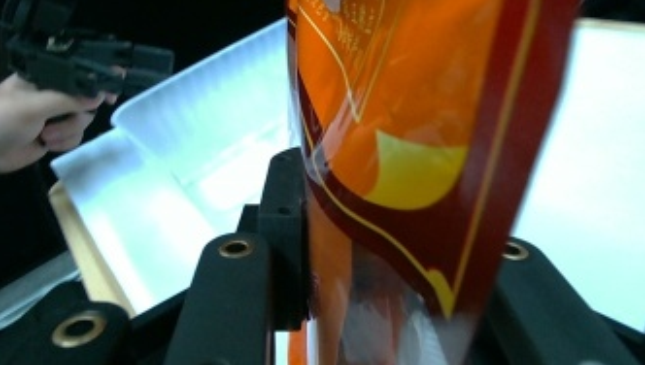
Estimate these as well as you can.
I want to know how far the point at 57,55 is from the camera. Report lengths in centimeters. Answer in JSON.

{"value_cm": 34.8}

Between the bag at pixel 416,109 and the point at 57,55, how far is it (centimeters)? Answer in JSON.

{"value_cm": 39.0}

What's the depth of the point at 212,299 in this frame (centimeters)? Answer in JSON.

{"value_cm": 6.3}

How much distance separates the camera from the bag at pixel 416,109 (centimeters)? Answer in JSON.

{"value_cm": 5.5}

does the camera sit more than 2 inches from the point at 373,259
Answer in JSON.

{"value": true}

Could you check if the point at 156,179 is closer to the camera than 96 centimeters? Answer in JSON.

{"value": true}

